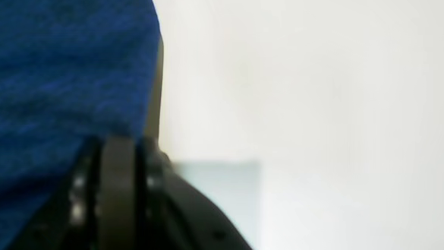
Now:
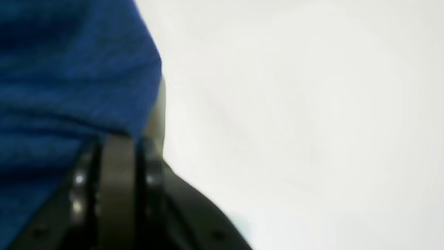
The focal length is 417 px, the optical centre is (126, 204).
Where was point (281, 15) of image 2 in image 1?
out of view
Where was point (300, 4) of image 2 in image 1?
out of view
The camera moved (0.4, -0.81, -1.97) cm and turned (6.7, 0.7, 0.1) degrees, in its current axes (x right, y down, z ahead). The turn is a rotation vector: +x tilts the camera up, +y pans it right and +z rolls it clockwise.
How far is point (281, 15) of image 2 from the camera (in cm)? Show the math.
In image 1: out of view, so can't triangulate
Depth: about 15.2 cm
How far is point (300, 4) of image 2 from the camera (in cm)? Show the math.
In image 1: out of view, so can't triangulate
Depth: about 15.1 cm
